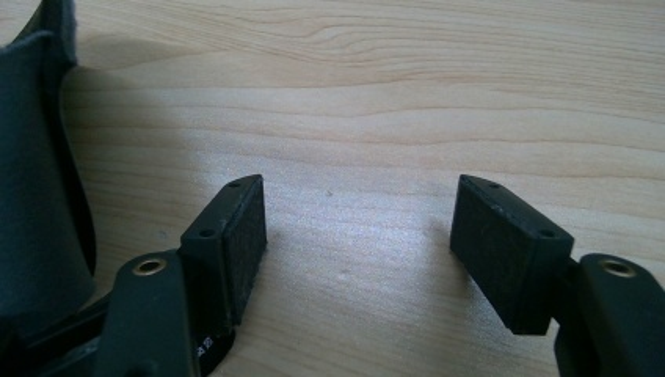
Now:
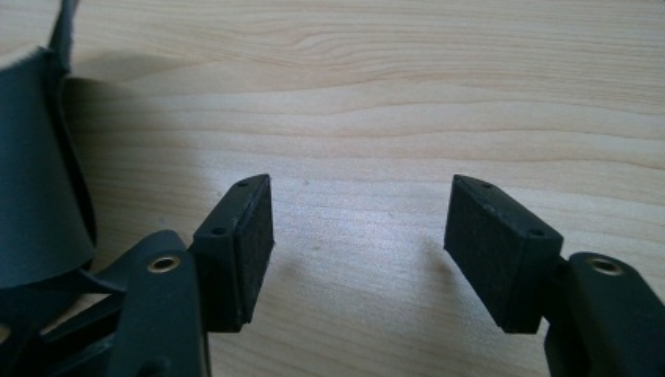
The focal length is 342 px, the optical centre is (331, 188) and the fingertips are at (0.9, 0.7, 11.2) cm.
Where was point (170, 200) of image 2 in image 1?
[172, 210]
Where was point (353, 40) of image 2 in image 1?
[375, 34]
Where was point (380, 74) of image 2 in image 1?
[405, 74]
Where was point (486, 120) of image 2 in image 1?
[523, 129]
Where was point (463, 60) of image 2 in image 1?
[494, 62]
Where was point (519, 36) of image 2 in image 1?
[552, 39]
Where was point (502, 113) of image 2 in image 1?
[539, 123]
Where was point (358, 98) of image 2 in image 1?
[383, 99]
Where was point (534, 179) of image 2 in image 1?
[577, 197]
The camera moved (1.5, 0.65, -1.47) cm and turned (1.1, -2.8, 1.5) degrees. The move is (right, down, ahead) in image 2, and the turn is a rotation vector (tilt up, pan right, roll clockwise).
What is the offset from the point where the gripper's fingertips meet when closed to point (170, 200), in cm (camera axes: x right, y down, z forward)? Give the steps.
Same point in image 1: (172, 210)
Lens distortion: small
Corrected for the turn = (172, 210) rotated by (-1.1, 2.8, -1.5) degrees = (192, 220)
Parallax in x = 192 - 170 = 22 px
Pixels from centre = 192 - 331 = -139 px
Depth = (focal length · move right - pixels from centre · move ahead) / parallax = (342 · 1.5 - (-139) · (-1.47)) / 22 = (513 - 204.33) / 22 = 308.67 / 22 = 14.0 cm
Right of the camera = (x - centre x) · depth / focal length = (170 - 331) · 14.0 / 342 = -6.6 cm
Down from the camera = (y - centre y) · depth / focal length = (200 - 188) · 14.0 / 342 = 0.5 cm
Offset = (right, down, depth) - fingertips = (-6.6, 0.5, 14.0) - (0.9, 0.7, 11.2) = (-7.5, -0.2, 2.8) cm
Would the fingertips close on that exact spot? no
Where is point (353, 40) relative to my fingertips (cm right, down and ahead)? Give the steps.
Same point in image 1: (375, 34)
Lens distortion: small
Corrected for the turn = (375, 34) rotated by (-1.1, 2.8, -1.5) degrees = (388, 39)
Parallax in x = 388 - 353 = 35 px
Pixels from centre = 388 - 331 = 57 px
Depth = (focal length · move right - pixels from centre · move ahead) / parallax = (342 · 1.5 - 57 · (-1.47)) / 35 = (513 - (-83.79)) / 35 = 596.79 / 35 = 17.1 cm
Right of the camera = (x - centre x) · depth / focal length = (353 - 331) · 17.1 / 342 = 1.1 cm
Down from the camera = (y - centre y) · depth / focal length = (40 - 188) · 17.1 / 342 = -7.4 cm
Offset = (right, down, depth) - fingertips = (1.1, -7.4, 17.1) - (0.9, 0.7, 11.2) = (0.2, -8.1, 5.9) cm
Would the fingertips close on that exact spot? no
